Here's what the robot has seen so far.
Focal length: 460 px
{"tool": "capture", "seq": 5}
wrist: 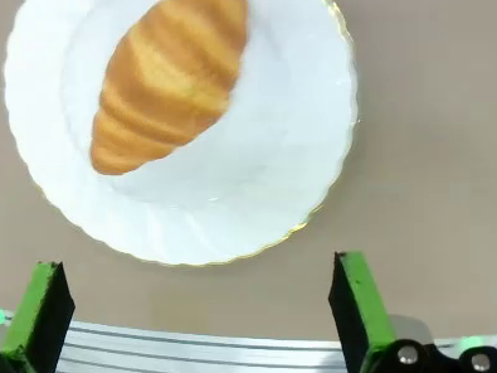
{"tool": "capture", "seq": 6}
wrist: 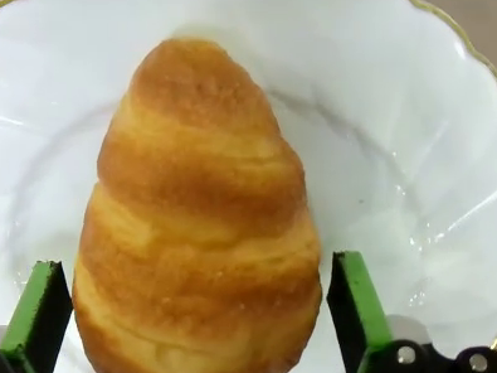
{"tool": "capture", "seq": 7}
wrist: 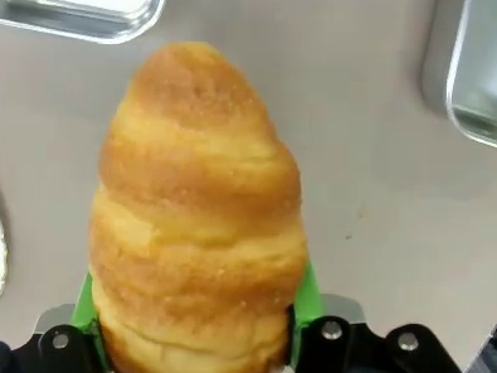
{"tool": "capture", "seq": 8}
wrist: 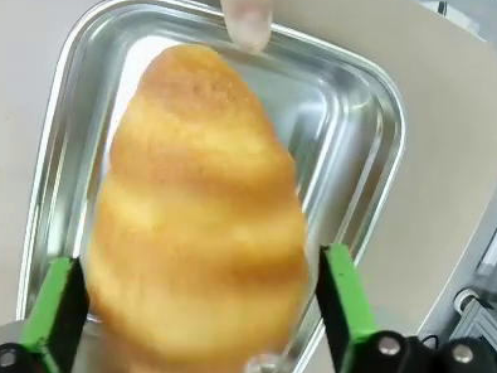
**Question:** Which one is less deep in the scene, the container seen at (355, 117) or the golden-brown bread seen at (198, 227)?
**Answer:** the golden-brown bread

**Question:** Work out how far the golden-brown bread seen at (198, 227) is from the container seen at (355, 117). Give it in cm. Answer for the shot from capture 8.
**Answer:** 11 cm

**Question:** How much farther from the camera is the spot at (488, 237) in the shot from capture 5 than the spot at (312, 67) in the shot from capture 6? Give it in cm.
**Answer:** 19 cm

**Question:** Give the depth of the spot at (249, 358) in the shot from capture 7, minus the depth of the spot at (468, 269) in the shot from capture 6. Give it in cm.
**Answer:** -3 cm

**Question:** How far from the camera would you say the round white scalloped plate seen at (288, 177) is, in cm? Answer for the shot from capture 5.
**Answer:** 28 cm

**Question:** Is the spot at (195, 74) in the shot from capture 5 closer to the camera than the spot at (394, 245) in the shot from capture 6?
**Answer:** no

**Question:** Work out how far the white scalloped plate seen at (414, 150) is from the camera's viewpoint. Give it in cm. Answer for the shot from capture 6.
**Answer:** 12 cm

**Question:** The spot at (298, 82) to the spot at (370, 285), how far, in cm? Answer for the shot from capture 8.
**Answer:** 12 cm

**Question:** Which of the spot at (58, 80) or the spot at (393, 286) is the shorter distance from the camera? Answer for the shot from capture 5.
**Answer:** the spot at (58, 80)

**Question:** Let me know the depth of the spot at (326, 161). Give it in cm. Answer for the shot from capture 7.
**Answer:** 32 cm

